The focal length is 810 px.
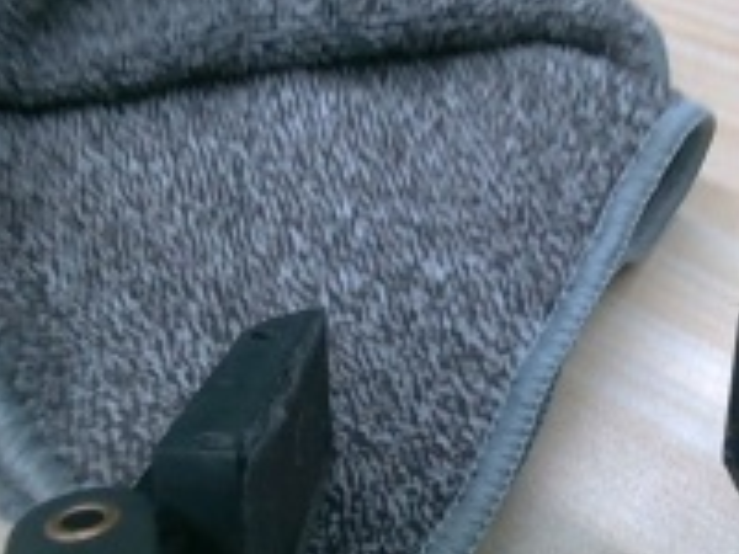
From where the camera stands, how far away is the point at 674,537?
118mm

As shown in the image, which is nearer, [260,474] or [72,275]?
[260,474]

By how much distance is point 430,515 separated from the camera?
0.314ft

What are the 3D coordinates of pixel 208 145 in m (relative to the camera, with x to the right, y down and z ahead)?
(-0.030, -0.025, 0.161)

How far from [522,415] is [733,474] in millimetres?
26

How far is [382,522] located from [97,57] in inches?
4.78

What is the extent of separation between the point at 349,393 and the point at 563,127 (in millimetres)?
65

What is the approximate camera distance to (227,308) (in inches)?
5.06

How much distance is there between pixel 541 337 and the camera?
0.354 feet

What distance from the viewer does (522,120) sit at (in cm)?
14.8

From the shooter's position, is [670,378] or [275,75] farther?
[275,75]

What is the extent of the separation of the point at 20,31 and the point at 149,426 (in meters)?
0.106

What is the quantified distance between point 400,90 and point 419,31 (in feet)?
0.040

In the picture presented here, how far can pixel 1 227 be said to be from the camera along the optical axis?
0.490 feet

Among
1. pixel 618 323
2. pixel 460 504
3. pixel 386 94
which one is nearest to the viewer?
pixel 460 504

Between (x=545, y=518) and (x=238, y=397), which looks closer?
(x=238, y=397)

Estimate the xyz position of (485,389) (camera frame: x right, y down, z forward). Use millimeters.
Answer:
(16, 15, 108)

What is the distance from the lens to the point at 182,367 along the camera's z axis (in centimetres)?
12.0

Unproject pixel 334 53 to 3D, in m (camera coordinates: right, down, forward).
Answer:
(-0.007, -0.045, 0.168)

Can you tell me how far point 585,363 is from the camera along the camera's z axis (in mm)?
138

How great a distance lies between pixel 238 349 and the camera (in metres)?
0.089

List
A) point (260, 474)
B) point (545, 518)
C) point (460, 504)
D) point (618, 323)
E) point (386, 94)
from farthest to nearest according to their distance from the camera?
1. point (386, 94)
2. point (618, 323)
3. point (545, 518)
4. point (460, 504)
5. point (260, 474)

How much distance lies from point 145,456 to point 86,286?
0.137ft
